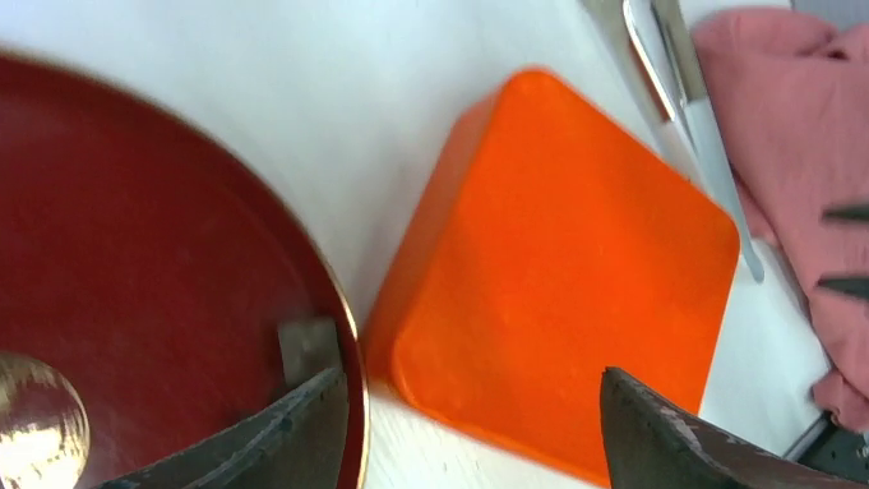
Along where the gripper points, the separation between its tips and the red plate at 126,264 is 9 cm.
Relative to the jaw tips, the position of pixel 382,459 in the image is lower.
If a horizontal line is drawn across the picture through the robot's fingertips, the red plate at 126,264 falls above it.
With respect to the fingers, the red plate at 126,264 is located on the left.
